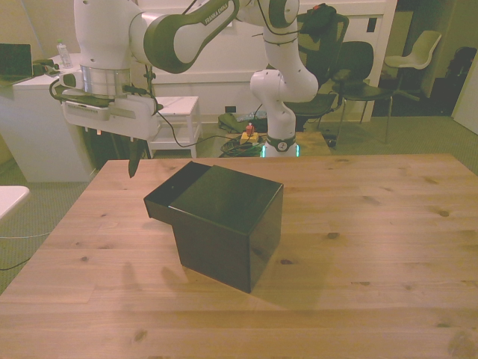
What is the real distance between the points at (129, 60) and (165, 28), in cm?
11.2
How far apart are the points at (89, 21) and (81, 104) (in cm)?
16.6
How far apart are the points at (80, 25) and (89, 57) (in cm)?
5.0
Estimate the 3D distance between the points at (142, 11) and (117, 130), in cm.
22.9
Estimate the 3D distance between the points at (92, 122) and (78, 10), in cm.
19.8
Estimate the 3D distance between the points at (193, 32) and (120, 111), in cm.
20.1
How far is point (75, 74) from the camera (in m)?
0.535
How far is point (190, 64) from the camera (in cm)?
55.1
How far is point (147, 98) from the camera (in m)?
0.548
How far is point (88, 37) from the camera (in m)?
0.489
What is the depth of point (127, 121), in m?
0.564
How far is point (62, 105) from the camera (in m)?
0.586
